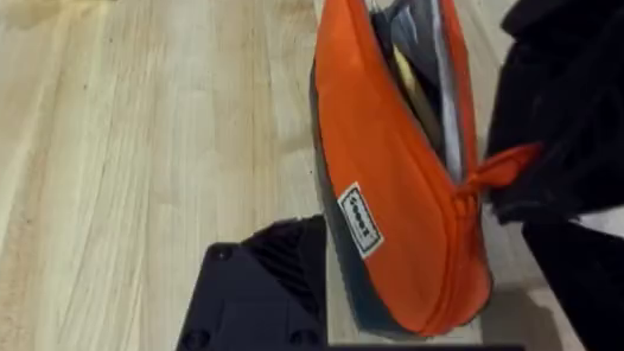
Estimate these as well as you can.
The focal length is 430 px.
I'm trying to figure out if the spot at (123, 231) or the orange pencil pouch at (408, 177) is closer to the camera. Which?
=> the orange pencil pouch at (408, 177)
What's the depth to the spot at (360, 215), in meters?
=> The camera is 0.229 m from the spot at (360, 215).
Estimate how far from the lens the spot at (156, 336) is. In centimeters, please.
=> 24.6 cm or so.
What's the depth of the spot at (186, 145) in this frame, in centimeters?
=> Around 31.7 cm.
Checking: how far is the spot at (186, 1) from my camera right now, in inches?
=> It's roughly 15.9 in from the lens.
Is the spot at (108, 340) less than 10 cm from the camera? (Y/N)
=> N.
